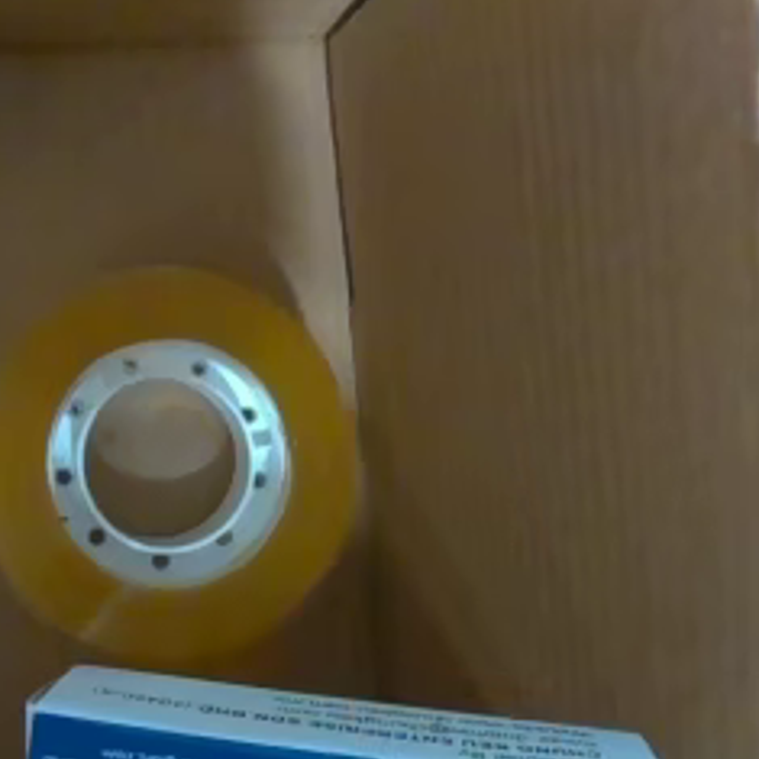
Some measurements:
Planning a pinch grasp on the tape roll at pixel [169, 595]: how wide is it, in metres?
Best guess: 0.054 m.
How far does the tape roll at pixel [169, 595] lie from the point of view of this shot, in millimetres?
153 mm.
